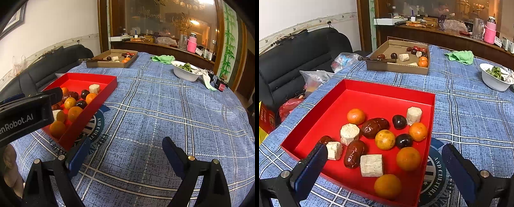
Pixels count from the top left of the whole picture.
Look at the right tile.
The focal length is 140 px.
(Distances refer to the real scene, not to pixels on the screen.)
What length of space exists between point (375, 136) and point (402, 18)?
3.635 feet

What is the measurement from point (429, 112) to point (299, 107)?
32.5 cm

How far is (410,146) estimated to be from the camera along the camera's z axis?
0.631ft

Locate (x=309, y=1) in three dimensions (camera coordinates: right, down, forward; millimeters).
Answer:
(-759, -1022, 902)

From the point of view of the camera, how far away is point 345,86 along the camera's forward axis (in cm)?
35.5

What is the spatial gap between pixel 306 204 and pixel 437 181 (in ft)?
0.66

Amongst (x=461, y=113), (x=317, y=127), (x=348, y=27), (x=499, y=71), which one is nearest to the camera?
(x=317, y=127)

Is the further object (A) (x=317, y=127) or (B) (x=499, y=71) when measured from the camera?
(B) (x=499, y=71)

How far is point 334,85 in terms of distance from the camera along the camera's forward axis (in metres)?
0.38

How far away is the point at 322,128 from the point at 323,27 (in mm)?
1332

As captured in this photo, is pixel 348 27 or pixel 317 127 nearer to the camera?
pixel 317 127

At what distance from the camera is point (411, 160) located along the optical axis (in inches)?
6.78

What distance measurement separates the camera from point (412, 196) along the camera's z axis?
15.3 cm

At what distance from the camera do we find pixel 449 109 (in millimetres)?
295

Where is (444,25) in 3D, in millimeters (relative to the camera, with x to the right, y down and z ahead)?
(463, -629, 883)

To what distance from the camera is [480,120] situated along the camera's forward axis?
258 millimetres

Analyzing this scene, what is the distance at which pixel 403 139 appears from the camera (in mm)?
209

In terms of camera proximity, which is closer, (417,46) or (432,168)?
(432,168)

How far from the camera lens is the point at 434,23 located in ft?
2.97

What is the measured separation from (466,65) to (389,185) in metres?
0.57

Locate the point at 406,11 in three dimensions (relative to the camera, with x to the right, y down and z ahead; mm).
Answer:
(194, -872, 1054)

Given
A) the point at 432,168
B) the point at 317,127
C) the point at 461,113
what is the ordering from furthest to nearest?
the point at 461,113 > the point at 317,127 > the point at 432,168

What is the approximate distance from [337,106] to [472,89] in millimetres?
382
